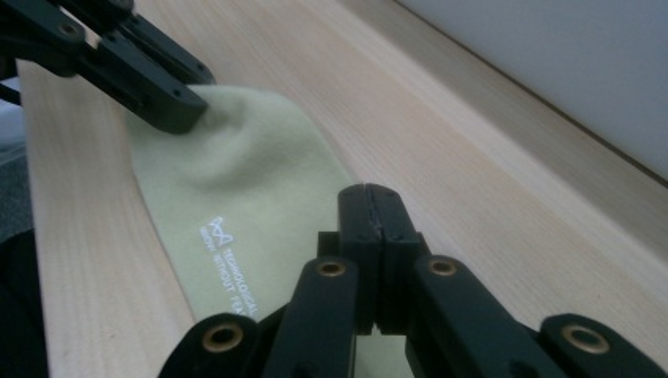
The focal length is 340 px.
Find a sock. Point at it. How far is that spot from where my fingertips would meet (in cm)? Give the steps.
Where the fingertips would meet: at (360, 208), depth ≈ 11.2 cm
Sock: at (237, 189), depth ≈ 15.6 cm
Ahead = object depth − fingertip depth = 15.6 − 11.2 = 4.4 cm
Right of the fingertips ≈ -5.3 cm
Down from the fingertips ≈ -0.6 cm
Distance = √(ahead² + right² + down²) = √(4.4² + (-5.3)² + (-0.6)²) = 6.9 cm
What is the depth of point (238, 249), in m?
0.141
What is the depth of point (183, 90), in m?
0.134
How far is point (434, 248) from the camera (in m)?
0.138
